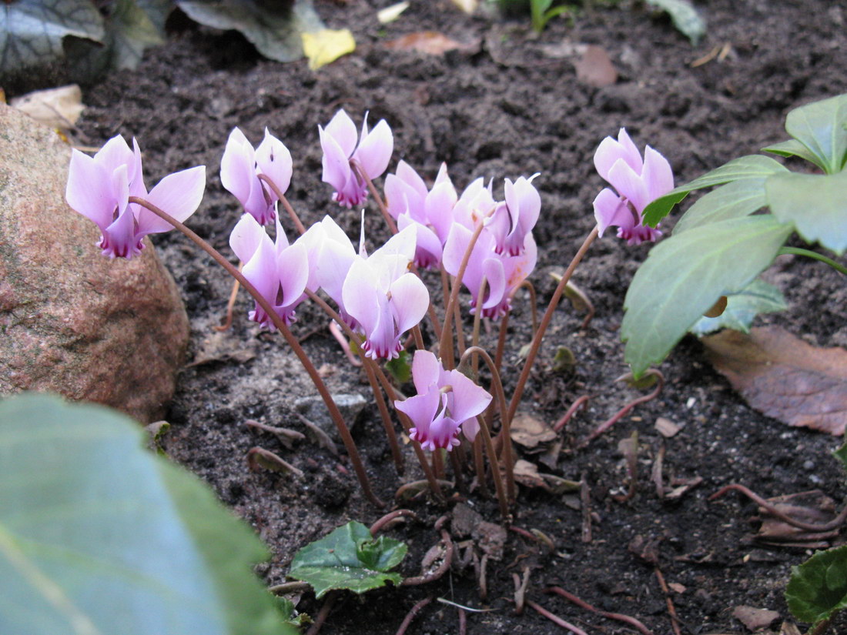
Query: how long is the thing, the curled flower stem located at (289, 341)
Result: ~9.7 cm
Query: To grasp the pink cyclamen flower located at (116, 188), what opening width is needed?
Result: ~2.9 cm
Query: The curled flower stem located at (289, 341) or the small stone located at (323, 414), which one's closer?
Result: the curled flower stem
